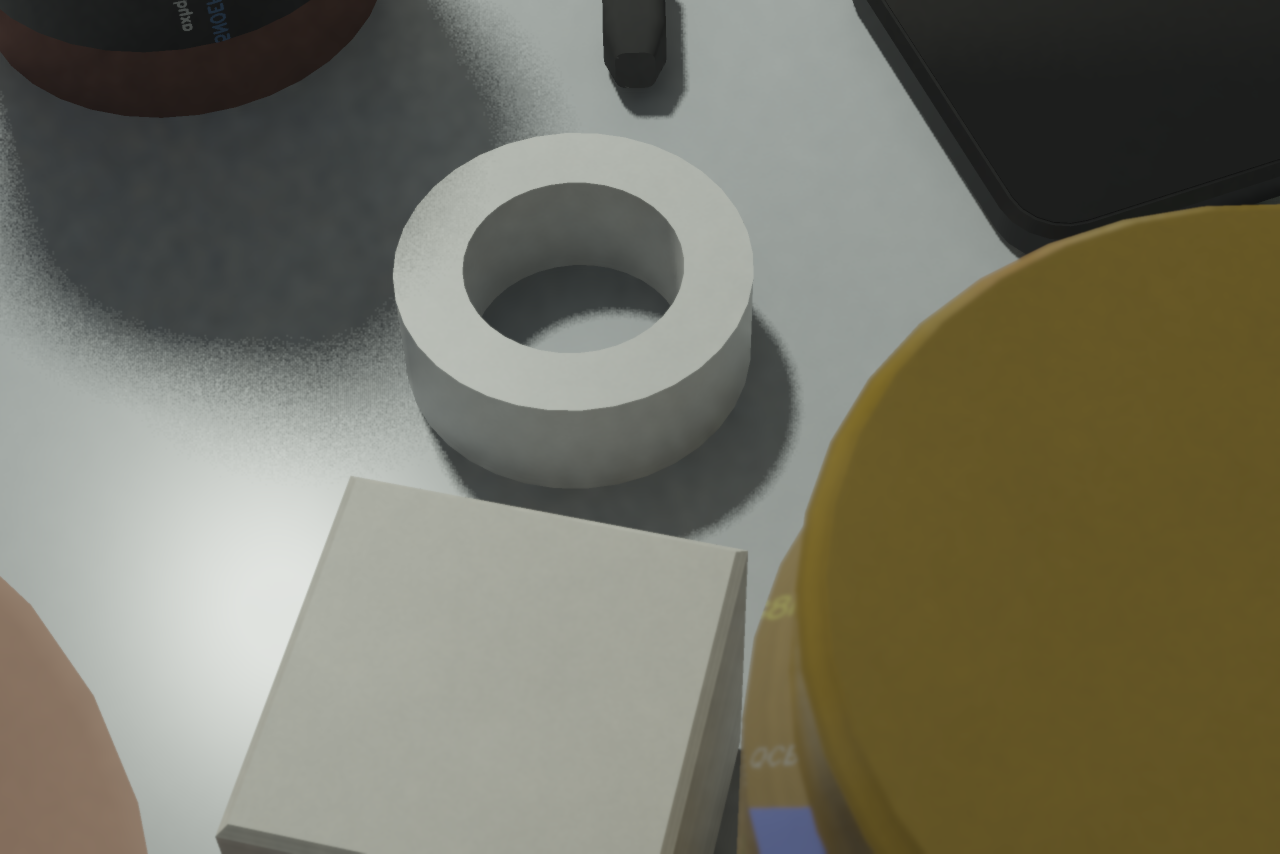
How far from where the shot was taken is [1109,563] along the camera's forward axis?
0.155 metres

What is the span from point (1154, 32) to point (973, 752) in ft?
0.824

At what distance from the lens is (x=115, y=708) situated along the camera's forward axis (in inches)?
12.40

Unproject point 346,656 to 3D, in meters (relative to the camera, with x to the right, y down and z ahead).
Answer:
(-0.033, 0.026, 0.263)

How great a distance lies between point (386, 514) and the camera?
27.4 centimetres

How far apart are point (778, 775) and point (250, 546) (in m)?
0.176

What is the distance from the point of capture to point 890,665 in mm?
151

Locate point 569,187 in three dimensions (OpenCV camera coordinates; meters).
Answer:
(-0.010, -0.036, 0.345)

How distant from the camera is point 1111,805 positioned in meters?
0.145

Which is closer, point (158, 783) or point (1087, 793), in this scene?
point (1087, 793)

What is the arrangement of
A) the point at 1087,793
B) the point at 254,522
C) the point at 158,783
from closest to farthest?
the point at 1087,793 → the point at 158,783 → the point at 254,522

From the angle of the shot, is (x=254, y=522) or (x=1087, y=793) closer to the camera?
(x=1087, y=793)

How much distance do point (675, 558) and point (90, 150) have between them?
0.153 metres

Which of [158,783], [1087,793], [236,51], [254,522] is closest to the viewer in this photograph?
[1087,793]

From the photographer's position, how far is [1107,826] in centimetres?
14.4

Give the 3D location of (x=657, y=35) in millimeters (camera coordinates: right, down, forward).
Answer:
(3, -63, 373)

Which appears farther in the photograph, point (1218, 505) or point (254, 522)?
point (254, 522)

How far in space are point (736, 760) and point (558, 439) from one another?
0.052m

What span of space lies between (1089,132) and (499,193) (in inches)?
3.69

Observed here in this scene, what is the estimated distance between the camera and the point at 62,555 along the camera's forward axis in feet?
1.081

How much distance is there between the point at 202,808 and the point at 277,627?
1.13 inches

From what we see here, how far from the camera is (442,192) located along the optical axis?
0.343m

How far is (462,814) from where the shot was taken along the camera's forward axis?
0.251 metres
